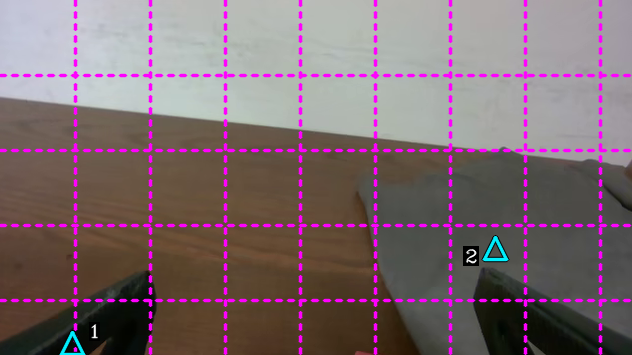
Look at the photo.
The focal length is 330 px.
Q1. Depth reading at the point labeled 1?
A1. Roughly 0.064 metres from the viewpoint.

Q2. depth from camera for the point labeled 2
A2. That's 0.373 metres.

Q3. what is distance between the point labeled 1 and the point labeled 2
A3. It's about 0.404 metres.

